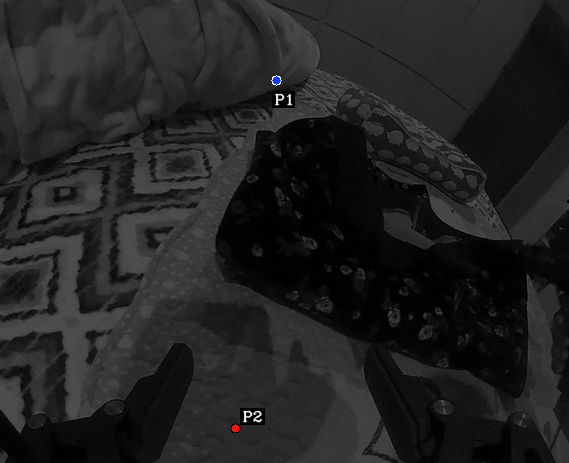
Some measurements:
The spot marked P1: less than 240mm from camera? no
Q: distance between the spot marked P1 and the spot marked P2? 578mm
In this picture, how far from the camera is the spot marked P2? 161mm
